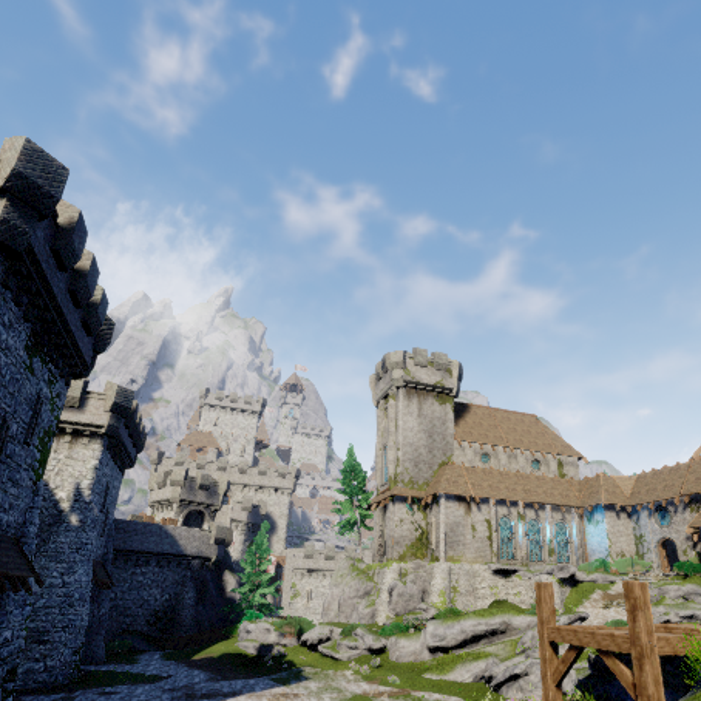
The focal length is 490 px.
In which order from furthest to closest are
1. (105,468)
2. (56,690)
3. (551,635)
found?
(105,468) → (56,690) → (551,635)

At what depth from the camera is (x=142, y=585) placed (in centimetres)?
4418

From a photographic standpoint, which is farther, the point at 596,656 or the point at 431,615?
the point at 431,615

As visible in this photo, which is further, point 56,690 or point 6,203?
point 56,690

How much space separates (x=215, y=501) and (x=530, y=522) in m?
34.4

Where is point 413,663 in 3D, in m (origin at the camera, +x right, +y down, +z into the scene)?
(3.87, 19.20, 28.05)

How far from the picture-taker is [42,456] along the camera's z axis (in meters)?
20.9

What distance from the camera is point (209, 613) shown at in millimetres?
46197

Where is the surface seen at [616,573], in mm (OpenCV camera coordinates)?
(23239, 19507, 39447)

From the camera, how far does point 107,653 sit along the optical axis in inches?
1487

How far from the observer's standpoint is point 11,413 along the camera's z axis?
17.3 meters

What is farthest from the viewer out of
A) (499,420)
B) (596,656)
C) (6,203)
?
(499,420)

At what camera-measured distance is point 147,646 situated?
1610 inches

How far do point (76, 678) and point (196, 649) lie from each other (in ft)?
47.3

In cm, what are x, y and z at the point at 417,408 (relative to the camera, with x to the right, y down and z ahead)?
(678, 597, 4788)

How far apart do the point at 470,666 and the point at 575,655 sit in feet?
59.6

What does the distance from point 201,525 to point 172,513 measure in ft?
13.3

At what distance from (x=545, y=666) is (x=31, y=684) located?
26976mm

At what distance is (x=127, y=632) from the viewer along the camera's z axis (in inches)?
1641

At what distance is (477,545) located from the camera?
40.3 m

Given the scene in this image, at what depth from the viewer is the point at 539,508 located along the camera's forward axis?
43.5 metres

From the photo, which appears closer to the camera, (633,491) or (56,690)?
(56,690)

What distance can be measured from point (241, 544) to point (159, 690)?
44744mm
